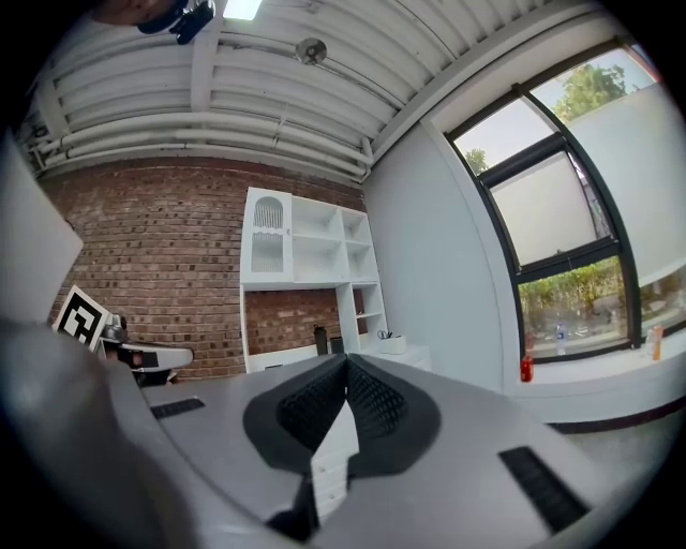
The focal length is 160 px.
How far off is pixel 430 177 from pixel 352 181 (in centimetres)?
98.1

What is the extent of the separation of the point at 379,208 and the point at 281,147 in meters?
1.141

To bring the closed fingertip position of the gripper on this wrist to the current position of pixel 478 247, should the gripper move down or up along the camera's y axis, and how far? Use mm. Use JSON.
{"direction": "up", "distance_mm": 237}

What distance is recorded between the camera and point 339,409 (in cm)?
9.4

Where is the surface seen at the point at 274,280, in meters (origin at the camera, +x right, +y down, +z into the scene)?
(-0.398, 0.029, 0.858)

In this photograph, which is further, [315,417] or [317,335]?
[317,335]

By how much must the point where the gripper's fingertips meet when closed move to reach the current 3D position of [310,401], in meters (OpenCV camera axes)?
(-0.011, 0.009, -0.039)

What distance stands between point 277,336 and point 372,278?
2.760 feet

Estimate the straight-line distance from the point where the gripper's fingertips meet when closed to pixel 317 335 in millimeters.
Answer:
1023

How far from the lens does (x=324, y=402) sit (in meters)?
0.078

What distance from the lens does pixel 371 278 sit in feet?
4.162

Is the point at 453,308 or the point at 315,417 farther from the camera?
the point at 453,308

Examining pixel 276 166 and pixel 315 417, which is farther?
pixel 276 166

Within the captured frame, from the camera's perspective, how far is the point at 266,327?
1046 mm

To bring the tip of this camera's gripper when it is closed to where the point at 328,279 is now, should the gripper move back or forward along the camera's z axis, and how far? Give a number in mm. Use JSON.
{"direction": "forward", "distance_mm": 951}

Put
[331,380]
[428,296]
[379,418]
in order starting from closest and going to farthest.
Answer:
[379,418], [331,380], [428,296]

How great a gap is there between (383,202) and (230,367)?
1.965 m

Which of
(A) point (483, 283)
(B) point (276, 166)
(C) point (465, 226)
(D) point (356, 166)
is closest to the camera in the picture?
(A) point (483, 283)

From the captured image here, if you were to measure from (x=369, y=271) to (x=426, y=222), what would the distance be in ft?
2.052

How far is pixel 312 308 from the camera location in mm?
1257

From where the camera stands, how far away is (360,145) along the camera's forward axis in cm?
162.5

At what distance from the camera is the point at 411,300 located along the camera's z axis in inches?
51.77

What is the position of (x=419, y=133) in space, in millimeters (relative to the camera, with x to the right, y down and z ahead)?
(709, -1374, 1192)

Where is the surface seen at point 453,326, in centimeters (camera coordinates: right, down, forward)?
(76.1, 36.4, 99.7)

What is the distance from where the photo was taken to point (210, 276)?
36.54 inches

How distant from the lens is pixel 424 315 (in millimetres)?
1199

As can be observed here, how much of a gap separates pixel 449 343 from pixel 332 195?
1.771 metres
